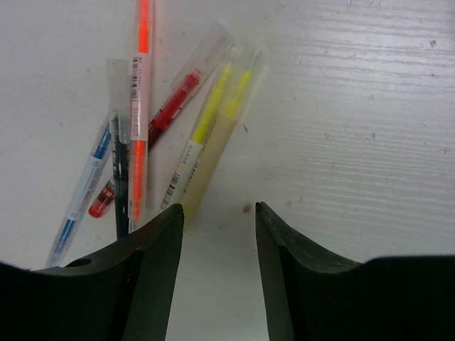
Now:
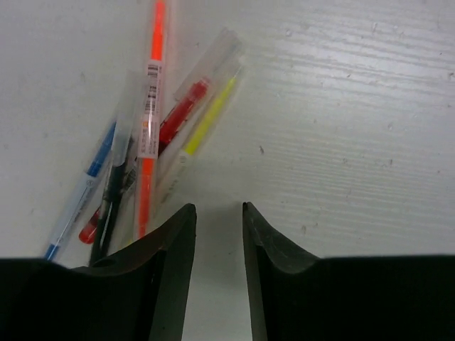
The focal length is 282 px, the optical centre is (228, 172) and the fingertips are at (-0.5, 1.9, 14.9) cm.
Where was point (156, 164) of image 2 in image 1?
[150, 146]
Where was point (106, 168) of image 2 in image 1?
[110, 151]
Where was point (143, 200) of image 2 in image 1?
[137, 178]
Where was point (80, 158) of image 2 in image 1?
[89, 143]
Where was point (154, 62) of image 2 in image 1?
[139, 55]
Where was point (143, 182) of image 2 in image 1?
[136, 162]
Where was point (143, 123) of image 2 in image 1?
[131, 109]
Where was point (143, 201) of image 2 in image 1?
[137, 179]
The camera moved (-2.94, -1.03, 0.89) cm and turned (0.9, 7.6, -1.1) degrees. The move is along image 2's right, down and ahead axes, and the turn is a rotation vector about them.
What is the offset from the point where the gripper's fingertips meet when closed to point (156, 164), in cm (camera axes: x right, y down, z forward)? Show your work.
Match in image 1: (150, 146)
Lens distortion: small
Corrected for the turn = (150, 146) rotated by (-0.9, -7.6, 1.1) degrees = (109, 147)
Shift in x = 109 - 156 = -47 px
Pixels from centre = 109 - 228 = -119 px
Depth = (focal length · move right - pixels from centre · move ahead) / shift = (282 · (-2.94) - (-119) · 0.89) / (-47) = (-829.08 - (-105.91)) / (-47) = -723.17 / (-47) = 15.4 cm
Right of the camera = (x - centre x) · depth / focal length = (156 - 228) · 15.4 / 282 = -3.9 cm
Down from the camera = (y - centre y) · depth / focal length = (164 - 172) · 15.4 / 282 = -0.4 cm
Offset = (right, down, depth) - fingertips = (-3.9, -0.4, 15.4) - (-0.5, 1.9, 14.9) = (-3.4, -2.3, 0.5) cm
Would closing now pinch that exact spot? no
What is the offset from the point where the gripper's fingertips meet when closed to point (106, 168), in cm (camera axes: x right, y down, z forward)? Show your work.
Match in image 1: (110, 151)
Lens distortion: small
Corrected for the turn = (110, 151) rotated by (-0.9, -7.6, 1.1) degrees = (64, 151)
Shift in x = 64 - 106 = -42 px
Pixels from centre = 64 - 228 = -164 px
Depth = (focal length · move right - pixels from centre · move ahead) / shift = (282 · (-2.94) - (-164) · 0.89) / (-42) = (-829.08 - (-145.96)) / (-42) = -683.12 / (-42) = 16.3 cm
Right of the camera = (x - centre x) · depth / focal length = (106 - 228) · 16.3 / 282 = -7.1 cm
Down from the camera = (y - centre y) · depth / focal length = (168 - 172) · 16.3 / 282 = -0.2 cm
Offset = (right, down, depth) - fingertips = (-7.1, -0.2, 16.3) - (-0.5, 1.9, 14.9) = (-6.6, -2.1, 1.4) cm
Would closing now pinch that exact spot? no
